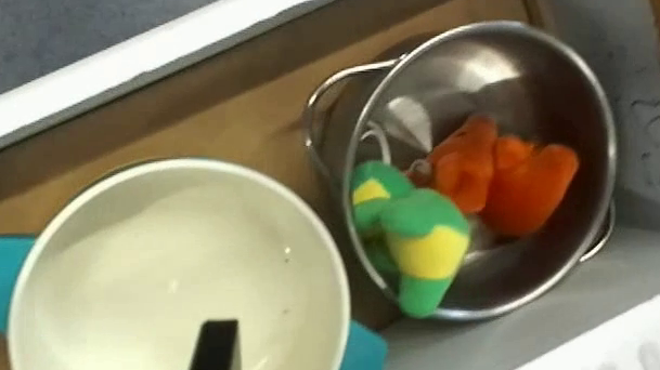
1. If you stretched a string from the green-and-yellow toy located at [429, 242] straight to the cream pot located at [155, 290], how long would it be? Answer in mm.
123 mm.
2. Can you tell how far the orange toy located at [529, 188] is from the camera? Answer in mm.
342 mm.
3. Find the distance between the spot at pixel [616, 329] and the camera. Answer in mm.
296 mm.
